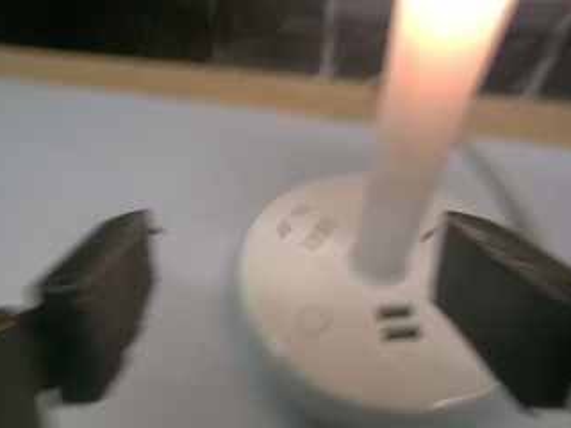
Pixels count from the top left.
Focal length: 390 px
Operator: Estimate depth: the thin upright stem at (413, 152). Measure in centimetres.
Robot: 11.3 centimetres
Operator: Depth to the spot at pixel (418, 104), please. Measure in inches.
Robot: 4.1 inches
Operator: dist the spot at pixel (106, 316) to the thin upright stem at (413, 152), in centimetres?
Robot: 9.0 centimetres
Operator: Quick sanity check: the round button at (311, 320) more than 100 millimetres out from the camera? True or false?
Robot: True
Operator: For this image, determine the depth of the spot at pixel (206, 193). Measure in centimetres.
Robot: 23.5 centimetres
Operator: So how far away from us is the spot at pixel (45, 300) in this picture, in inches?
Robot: 2.3 inches
